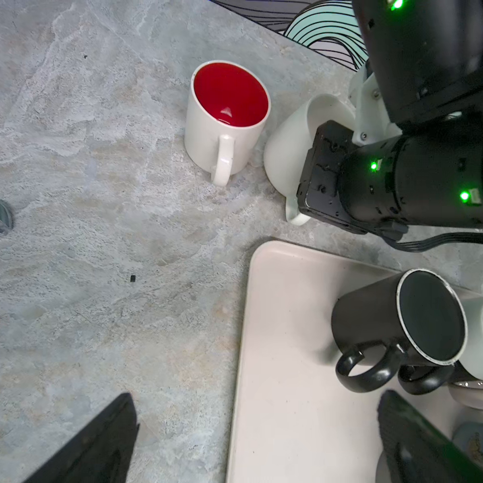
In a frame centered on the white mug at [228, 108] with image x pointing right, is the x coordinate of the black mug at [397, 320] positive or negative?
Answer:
Positive
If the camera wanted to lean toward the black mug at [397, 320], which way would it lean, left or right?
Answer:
Right
